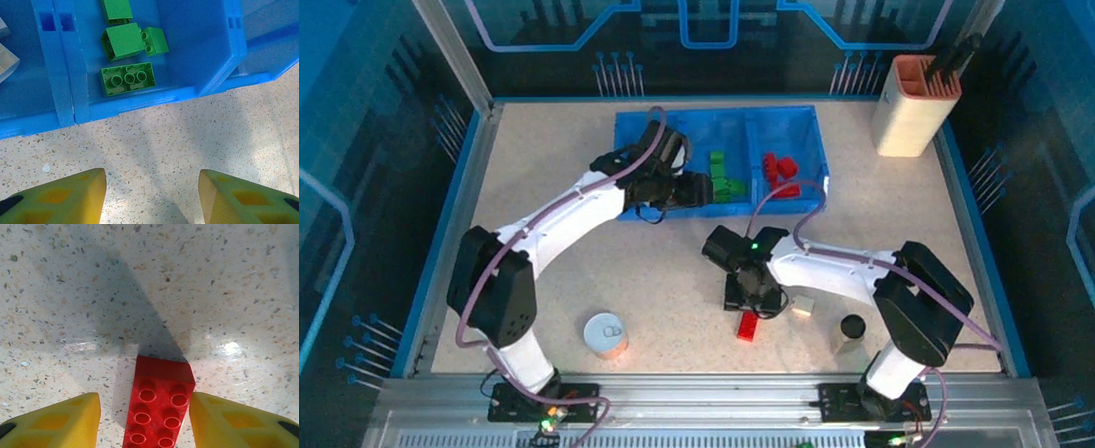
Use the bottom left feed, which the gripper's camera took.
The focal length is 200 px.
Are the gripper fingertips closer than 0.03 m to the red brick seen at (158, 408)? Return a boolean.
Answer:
true
